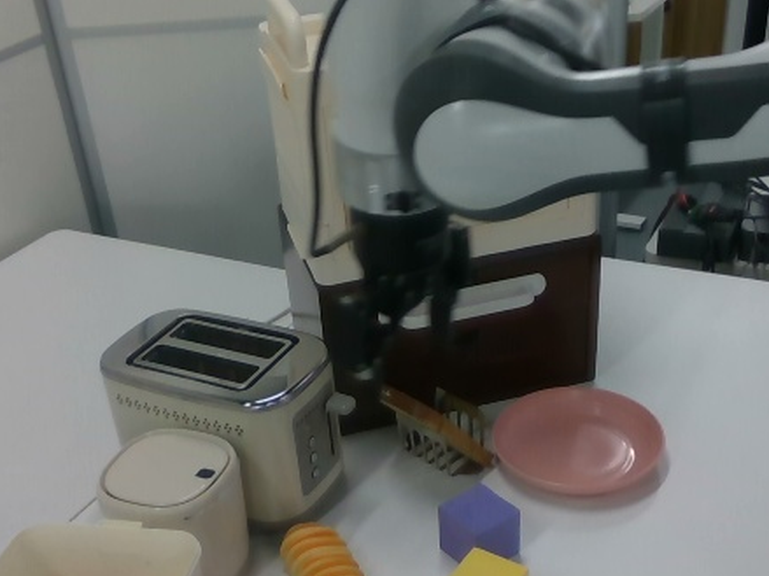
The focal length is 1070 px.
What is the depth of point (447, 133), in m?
0.576
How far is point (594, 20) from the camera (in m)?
0.651
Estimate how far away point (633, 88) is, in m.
0.548
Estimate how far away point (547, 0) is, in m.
0.633
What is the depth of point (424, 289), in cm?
82.9
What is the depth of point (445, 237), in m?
0.773
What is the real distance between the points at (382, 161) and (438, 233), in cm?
8.1
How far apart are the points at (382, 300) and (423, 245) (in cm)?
5.5
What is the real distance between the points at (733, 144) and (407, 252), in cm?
26.5
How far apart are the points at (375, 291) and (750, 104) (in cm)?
31.9
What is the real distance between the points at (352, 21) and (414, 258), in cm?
17.9
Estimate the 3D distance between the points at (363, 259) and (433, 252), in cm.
5.2
